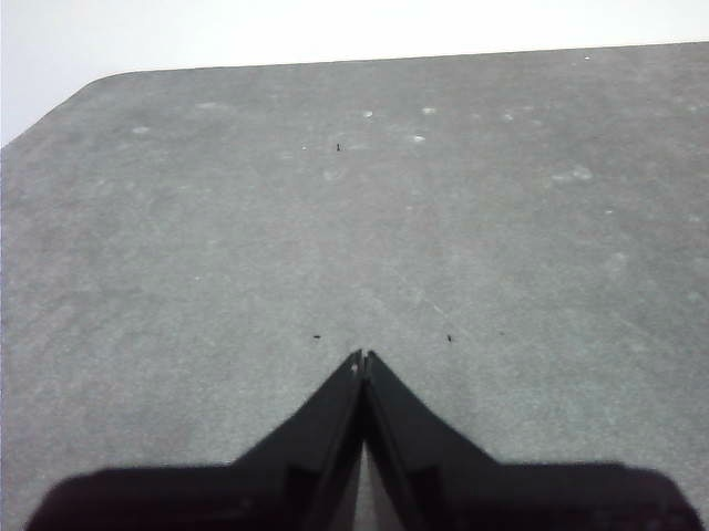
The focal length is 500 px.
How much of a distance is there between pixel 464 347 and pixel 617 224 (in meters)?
0.163

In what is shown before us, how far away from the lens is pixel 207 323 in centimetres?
29.1

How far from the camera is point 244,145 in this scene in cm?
48.6

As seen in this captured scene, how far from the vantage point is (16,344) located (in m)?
0.285

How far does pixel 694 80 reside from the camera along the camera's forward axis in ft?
1.839

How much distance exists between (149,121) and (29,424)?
0.395 meters

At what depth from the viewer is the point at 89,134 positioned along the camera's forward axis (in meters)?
0.531

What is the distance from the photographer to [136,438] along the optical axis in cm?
23.2

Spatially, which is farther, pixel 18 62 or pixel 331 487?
pixel 18 62

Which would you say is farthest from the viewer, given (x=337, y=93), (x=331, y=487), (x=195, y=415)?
(x=337, y=93)

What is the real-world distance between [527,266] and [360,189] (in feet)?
0.497

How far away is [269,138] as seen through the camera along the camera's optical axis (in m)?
0.498

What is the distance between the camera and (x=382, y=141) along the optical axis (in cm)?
47.9

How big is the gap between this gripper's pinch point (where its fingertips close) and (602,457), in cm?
14.0

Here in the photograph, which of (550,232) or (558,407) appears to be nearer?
(558,407)

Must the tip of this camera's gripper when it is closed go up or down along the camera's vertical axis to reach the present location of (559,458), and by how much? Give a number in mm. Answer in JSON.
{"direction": "down", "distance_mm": 55}

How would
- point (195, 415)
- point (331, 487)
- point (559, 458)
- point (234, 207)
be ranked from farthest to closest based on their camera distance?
1. point (234, 207)
2. point (195, 415)
3. point (559, 458)
4. point (331, 487)

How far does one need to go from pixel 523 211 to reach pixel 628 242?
72 mm

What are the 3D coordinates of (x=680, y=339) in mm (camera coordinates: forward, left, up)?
(263, -165, -38)

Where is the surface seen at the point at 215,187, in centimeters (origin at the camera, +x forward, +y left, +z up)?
(42.2, 12.4, 6.6)

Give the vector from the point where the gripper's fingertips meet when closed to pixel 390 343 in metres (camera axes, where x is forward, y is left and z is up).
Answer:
(0.138, -0.015, -0.015)

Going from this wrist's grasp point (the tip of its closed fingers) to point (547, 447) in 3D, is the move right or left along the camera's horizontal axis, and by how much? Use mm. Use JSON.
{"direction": "right", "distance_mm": 80}

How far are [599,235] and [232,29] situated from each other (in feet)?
1.811

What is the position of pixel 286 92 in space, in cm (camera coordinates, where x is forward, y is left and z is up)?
(60.4, 9.2, 20.9)

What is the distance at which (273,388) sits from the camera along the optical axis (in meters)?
0.251

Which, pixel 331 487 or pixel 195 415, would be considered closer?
pixel 331 487

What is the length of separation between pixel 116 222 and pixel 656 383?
368 mm
